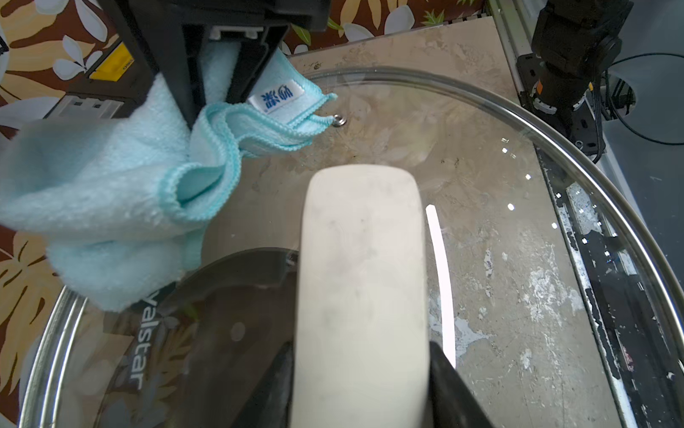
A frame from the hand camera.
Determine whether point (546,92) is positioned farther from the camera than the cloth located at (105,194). yes
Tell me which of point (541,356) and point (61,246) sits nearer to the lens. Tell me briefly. Point (61,246).
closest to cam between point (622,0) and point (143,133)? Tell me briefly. Point (143,133), by the look of it.
